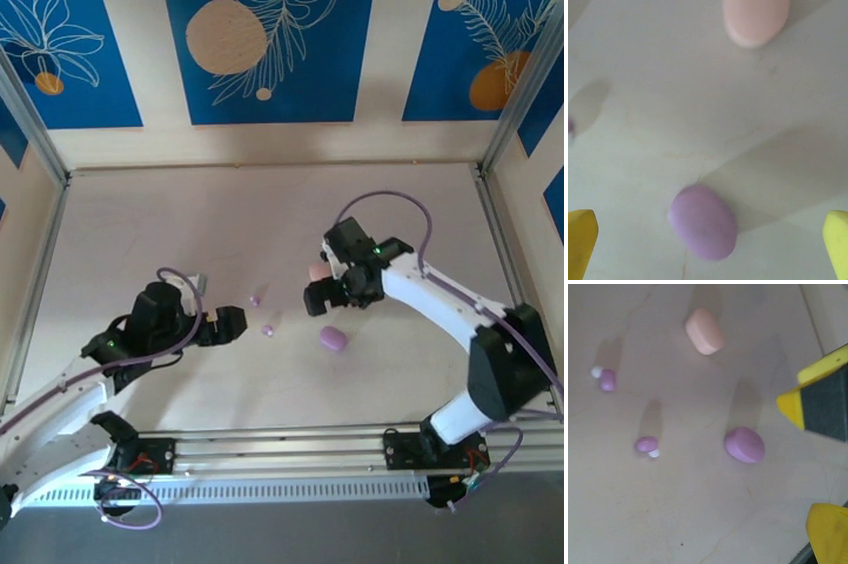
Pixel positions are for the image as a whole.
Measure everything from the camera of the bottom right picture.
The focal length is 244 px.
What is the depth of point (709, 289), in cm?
38.6
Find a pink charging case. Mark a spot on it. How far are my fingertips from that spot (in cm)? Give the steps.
Where the fingertips would meet: pixel (684, 517), depth ≈ 9.4 cm
Pink charging case: pixel (704, 331), depth ≈ 31.4 cm
Forward = object depth - fingertip depth = 31.4 - 9.4 = 22.0 cm
Right of the fingertips ≈ 2.9 cm
Down from the fingertips ≈ -15.8 cm
Distance = √(forward² + right² + down²) = √(22.0² + 2.9² + (-15.8)²) = 27.2 cm
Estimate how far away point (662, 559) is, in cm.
23.4
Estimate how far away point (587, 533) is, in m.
0.200
